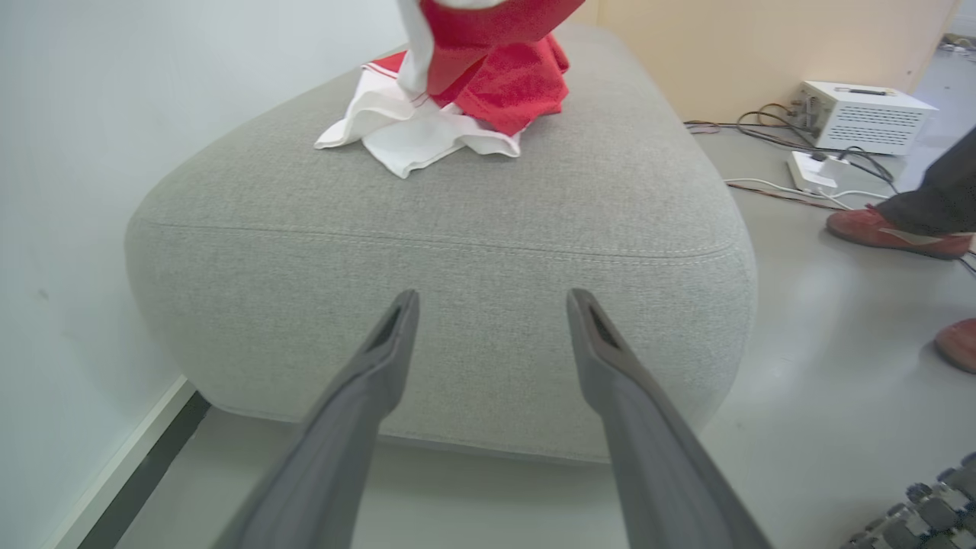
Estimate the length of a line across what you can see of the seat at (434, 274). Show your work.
True span: about 50.7 cm
Edges: (151, 332), (740, 213)
Apparent span = sqrt((740 - 151)^2 + (332 - 213)^2) = 601 px
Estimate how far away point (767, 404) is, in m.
0.502
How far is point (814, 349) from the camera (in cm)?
56.4
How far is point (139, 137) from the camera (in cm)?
39.0
